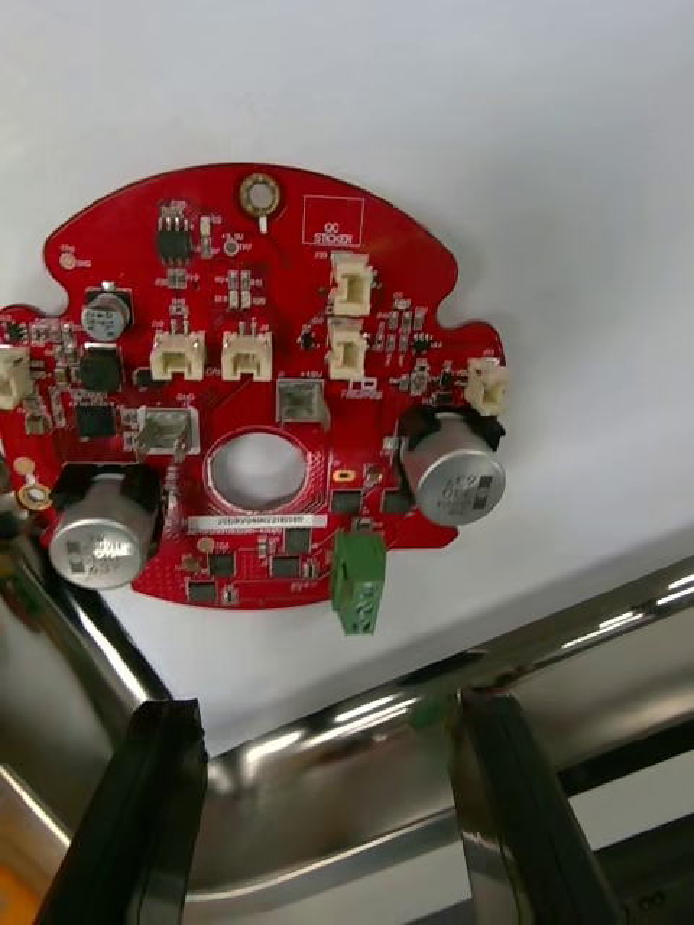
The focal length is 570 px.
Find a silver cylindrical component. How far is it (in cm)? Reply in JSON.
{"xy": [451, 473], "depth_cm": 9.6}
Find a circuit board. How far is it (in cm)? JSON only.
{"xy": [198, 312], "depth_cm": 9.3}
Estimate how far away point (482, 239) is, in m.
0.107
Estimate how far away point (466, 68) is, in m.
0.097
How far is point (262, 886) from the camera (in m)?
0.124
